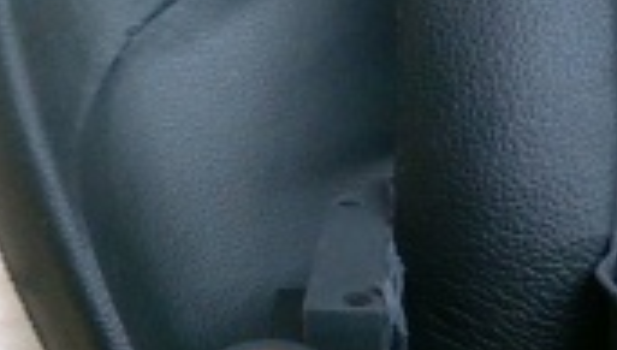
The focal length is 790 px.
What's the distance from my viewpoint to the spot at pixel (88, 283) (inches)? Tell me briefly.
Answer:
About 3.6 inches from the camera.
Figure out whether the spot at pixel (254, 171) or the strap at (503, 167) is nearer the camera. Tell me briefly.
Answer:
Should be the strap at (503, 167).
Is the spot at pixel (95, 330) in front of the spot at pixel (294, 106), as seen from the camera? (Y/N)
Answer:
Y.
